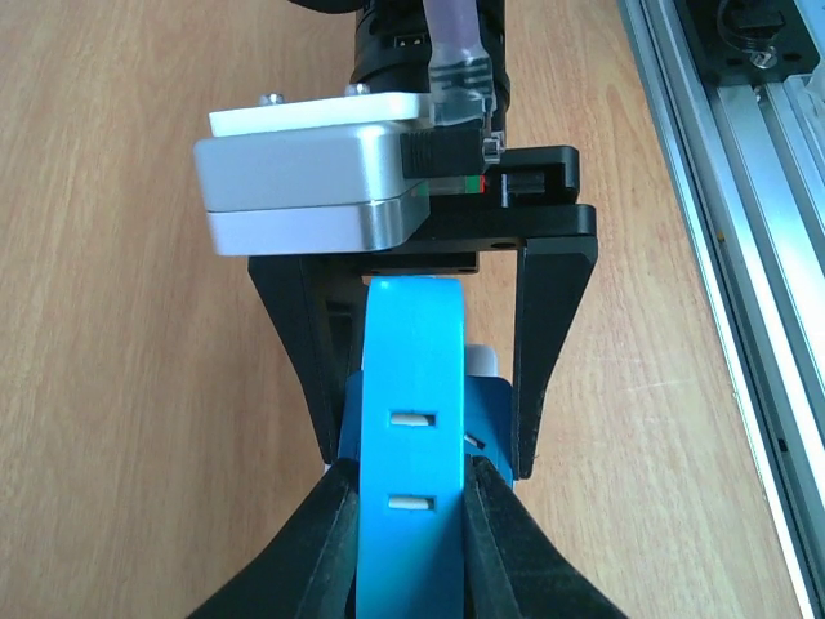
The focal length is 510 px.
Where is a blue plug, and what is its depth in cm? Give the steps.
Location: (410, 387)
Endpoints: (359, 448), (464, 449)
Apparent span = sqrt((464 - 359)^2 + (449 - 448)^2) = 105 px
True span ≈ 1.6 cm
Depth = focal length * true span / apparent span = 510 * 1.6 / 105 = 7.8 cm
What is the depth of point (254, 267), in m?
0.161
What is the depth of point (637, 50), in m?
0.352
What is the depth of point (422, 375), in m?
0.081
